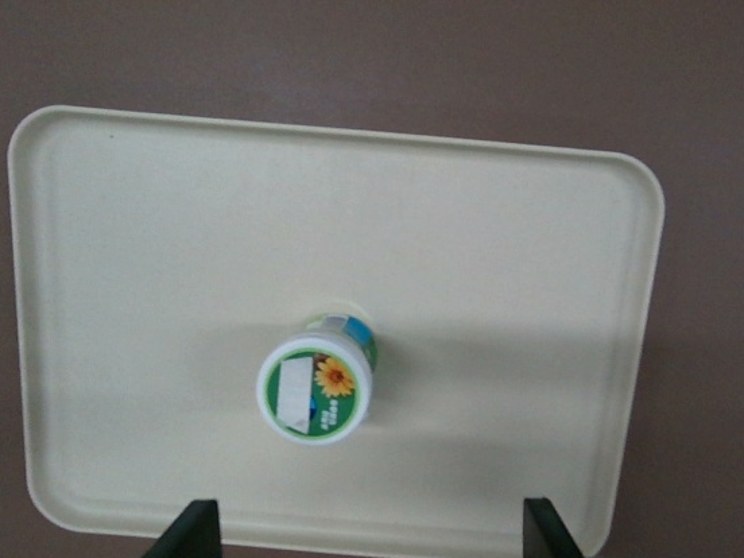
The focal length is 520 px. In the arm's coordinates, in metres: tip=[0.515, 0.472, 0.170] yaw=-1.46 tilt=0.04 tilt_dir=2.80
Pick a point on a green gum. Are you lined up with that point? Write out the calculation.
Green gum: pixel (316, 391)
Going straight down, the gripper lands at: (397, 362)
Gap right in the picture ≈ -0.035 m
Gap up in the picture ≈ 0.007 m (as if seen from straight overhead; perspective puts the point's pixel below the landing spot)
Picture right, in the arm's axes = (cos(yaw), sin(yaw)) = (cos(-1.46), sin(-1.46)) = (0.111, -0.994)
Picture up, in the arm's axes = (-sin(yaw), cos(yaw)) = (0.994, 0.111)
Move = gap right · picture right + gap up · picture up = -0.035 · (0.111, -0.994) + 0.007 · (0.994, 0.111) = (0.003, 0.036) m
Goal = tip + move = (0.515, 0.472) + (0.003, 0.036) = (0.518, 0.508) m
Length of the move = √(0.003² + 0.036²) = 0.036 m
Lined up (within 0.02 m)? 0.036 ≥ 0.02, so no
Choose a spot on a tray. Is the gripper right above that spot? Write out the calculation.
Tray: pixel (132, 217)
Going straight down, the gripper lands at: (397, 362)
Gap right in the picture ≈ -0.159 m
Gap up in the picture ≈ 0.094 m
Picture right, in the arm's axes = (cos(yaw), sin(yaw)) = (cos(-1.46), sin(-1.46)) = (0.111, -0.994)
Picture up, in the arm's axes = (-sin(yaw), cos(yaw)) = (0.994, 0.111)
Move = gap right · picture right + gap up · picture up = -0.159 · (0.111, -0.994) + 0.094 · (0.994, 0.111) = (0.076, 0.168) m
Goal = tip + move = (0.515, 0.472) + (0.076, 0.168) = (0.591, 0.640) m
Length of the move = √(0.076² + 0.168²) = 0.184 m
Lined up (within 0.02 m)? 0.184 ≥ 0.02, so no
